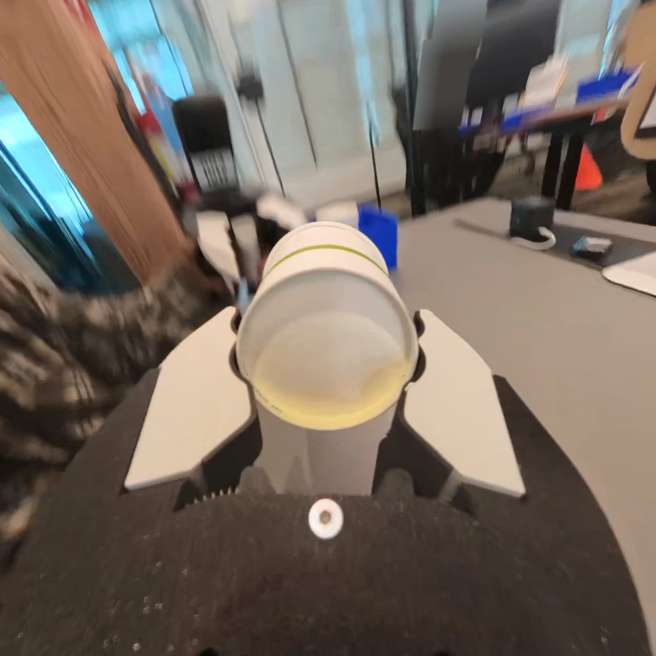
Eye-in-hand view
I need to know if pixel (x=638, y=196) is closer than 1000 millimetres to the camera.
no
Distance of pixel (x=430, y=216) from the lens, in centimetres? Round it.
It's 80 centimetres away.
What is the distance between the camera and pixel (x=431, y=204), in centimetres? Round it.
Maybe 294 centimetres.
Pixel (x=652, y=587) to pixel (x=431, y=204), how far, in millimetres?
Somewhere around 3278 millimetres.
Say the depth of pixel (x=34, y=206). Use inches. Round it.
Pixel (x=34, y=206) sits about 129 inches away.
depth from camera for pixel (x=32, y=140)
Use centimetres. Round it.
Roughly 329 centimetres.
